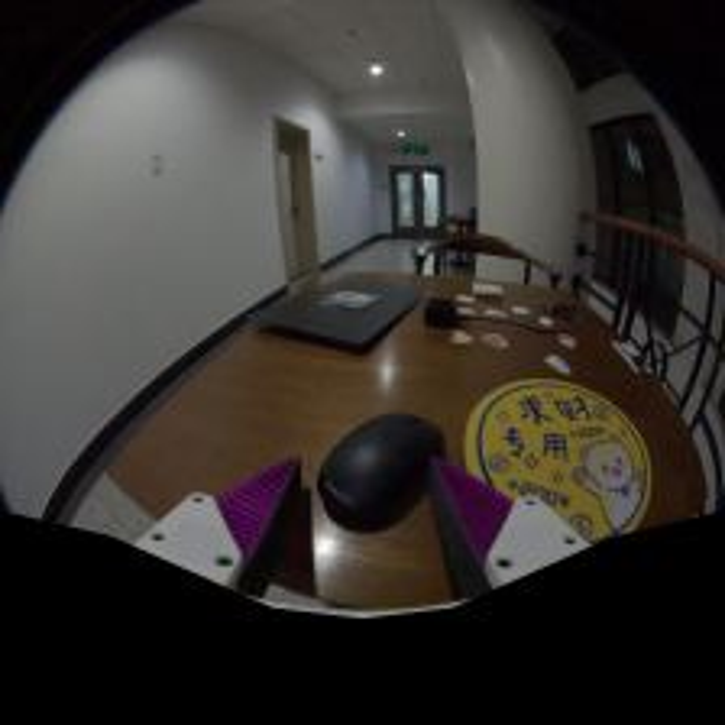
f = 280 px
Input: Identify whichever of the wooden table located at x=276, y=406 and the mouse located at x=383, y=474 lies farther from the camera. Tell me briefly.
Output: The wooden table lies farther out.
Input: 4.3 m: is point x=250, y=179 farther than that from the camera? Yes or no?
Output: no
Input: Could you estimate how far point x=525, y=231 is from the camera, in m? Tell me briefly.
Output: About 1.27 m.
Input: How far does the round yellow mat located at x=561, y=454 sit from the wooden table located at x=276, y=406, in m? Tell me briefly.
Output: My estimate is 0.28 m.
Input: Camera-to-point x=208, y=422 range, in m? Tell me briefly.
Output: The depth is 0.26 m.
Input: In this picture, how far from the camera is the round yellow mat located at x=561, y=454, in m? Tell me briefly.
Output: 0.19 m.
Input: I want to know how far point x=231, y=218 is from the camera. Measure in m. Tell me briefly.
Output: 1.95 m.
